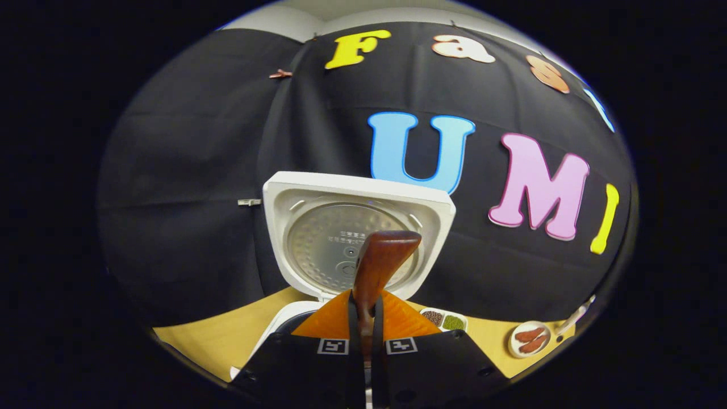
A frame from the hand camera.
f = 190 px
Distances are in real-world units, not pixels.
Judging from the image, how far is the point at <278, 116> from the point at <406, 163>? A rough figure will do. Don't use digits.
five hundred seven millimetres
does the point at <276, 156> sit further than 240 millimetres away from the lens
yes
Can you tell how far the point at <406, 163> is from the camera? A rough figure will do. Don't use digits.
five hundred twenty-two millimetres
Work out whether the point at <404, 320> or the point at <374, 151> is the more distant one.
the point at <374, 151>
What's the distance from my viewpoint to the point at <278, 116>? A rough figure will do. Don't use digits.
five hundred forty-three millimetres
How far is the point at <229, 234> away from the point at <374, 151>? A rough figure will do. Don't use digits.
seven hundred thirty-eight millimetres
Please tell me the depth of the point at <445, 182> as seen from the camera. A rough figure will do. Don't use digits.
four hundred ninety-four millimetres
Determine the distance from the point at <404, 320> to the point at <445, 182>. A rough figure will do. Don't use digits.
four hundred eighty-five millimetres
